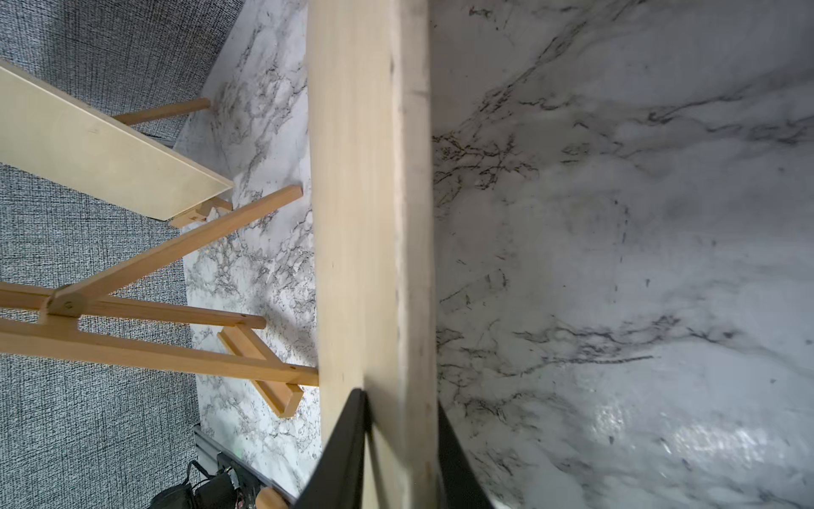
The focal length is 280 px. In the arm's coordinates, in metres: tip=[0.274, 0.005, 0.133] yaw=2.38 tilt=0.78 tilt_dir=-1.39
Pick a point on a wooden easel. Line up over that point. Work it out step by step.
Wooden easel: pixel (80, 295)
Spot straight below the gripper: (514, 323)
Offset right in the image ≈ -0.250 m
Offset up in the image ≈ 0.010 m
Image right, in the arm's axes = (cos(yaw), sin(yaw)) = (cos(2.38), sin(2.38)) = (-0.724, 0.690)
Image up, in the arm's axes = (-sin(yaw), cos(yaw)) = (-0.690, -0.724)
Move = offset right * image right + offset up * image up = -0.250 * (-0.724, 0.690) + 0.010 * (-0.690, -0.724) = (0.174, -0.180) m
Target = tip + move = (0.274, 0.005) + (0.174, -0.180) = (0.448, -0.175) m
Length of the move = sqrt(0.174^2 + (-0.180)^2) = 0.250 m
Lined up before moving (within 0.02 m)? 0.250 >= 0.02, so no
